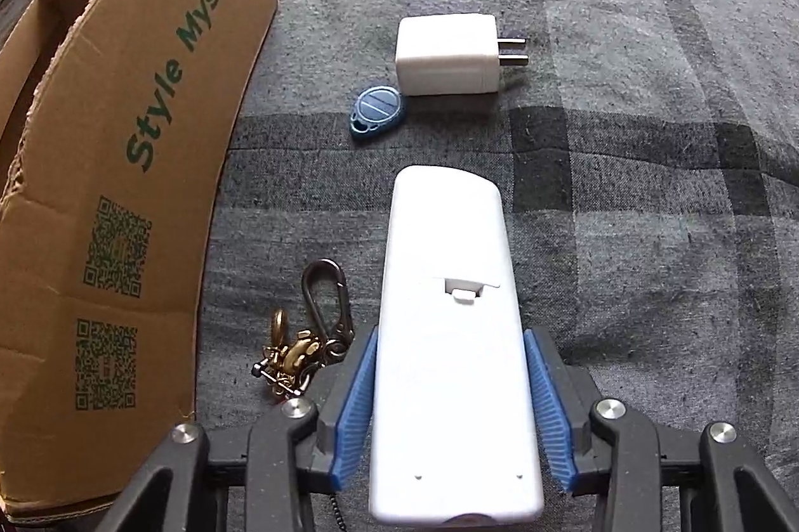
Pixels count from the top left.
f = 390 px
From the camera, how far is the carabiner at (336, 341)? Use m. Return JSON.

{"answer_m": 0.159}

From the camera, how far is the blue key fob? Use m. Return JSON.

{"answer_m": 0.185}

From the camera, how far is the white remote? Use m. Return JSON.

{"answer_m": 0.087}

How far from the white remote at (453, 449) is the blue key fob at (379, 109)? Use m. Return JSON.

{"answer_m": 0.156}

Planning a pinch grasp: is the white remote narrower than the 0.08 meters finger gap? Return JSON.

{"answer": true}

